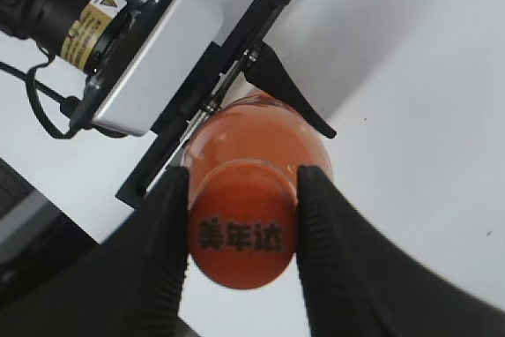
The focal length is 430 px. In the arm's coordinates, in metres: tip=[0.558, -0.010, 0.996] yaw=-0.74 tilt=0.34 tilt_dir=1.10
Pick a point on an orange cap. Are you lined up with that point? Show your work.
Orange cap: pixel (242, 232)
Where the gripper would land: (244, 200)
Gap right in the image ≈ 0.000 m
Gap up in the image ≈ -0.005 m
Image right, in the arm's axes = (cos(yaw), sin(yaw)) = (cos(-0.74), sin(-0.74)) = (0.738, -0.674)
Image up, in the arm's axes = (-sin(yaw), cos(yaw)) = (0.674, 0.738)
Move = gap right × image right + gap up × image up = 0.000 × (0.738, -0.674) + (-0.005) × (0.674, 0.738) = (-0.003, -0.004) m
Goal = tip + move = (0.558, -0.010) + (-0.003, -0.004) = (0.555, -0.014) m
Length of the move = √((-0.003)² + (-0.004)²) = 0.005 m
Lined up (within 0.02 m)? 0.005 < 0.02, so yes
